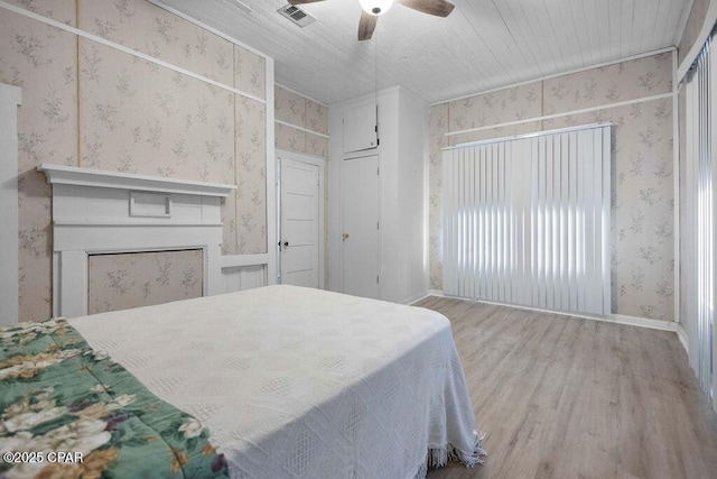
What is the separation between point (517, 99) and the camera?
161 inches

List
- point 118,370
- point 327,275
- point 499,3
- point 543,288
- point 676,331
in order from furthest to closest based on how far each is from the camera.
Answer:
point 327,275 > point 543,288 > point 676,331 > point 499,3 > point 118,370

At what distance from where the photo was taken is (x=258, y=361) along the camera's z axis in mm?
972

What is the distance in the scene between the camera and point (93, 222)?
2137mm

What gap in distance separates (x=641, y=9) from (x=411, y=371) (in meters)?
3.51

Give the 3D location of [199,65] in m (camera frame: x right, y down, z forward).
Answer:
(-1.35, -1.48, 2.76)

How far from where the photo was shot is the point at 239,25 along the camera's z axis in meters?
2.83

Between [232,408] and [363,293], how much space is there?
3.81m

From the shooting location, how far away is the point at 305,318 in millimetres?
1422

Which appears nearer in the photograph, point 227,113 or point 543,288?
point 227,113

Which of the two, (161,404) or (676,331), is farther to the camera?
(676,331)

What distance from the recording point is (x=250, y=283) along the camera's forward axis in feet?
10.5

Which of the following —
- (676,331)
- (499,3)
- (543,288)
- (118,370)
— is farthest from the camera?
(543,288)

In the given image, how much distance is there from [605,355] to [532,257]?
1468mm

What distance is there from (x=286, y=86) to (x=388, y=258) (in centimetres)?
255

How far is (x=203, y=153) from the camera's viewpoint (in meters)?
2.79

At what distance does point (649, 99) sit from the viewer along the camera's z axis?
3.33m

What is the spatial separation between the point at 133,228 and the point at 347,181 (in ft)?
9.22

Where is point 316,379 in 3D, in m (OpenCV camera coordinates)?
(-0.11, 0.37, 0.86)

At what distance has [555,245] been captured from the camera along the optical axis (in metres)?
3.77

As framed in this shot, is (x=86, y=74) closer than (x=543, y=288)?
Yes

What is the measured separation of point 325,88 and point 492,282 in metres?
3.31

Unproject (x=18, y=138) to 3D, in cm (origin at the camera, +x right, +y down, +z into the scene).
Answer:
(-200, -59, 191)
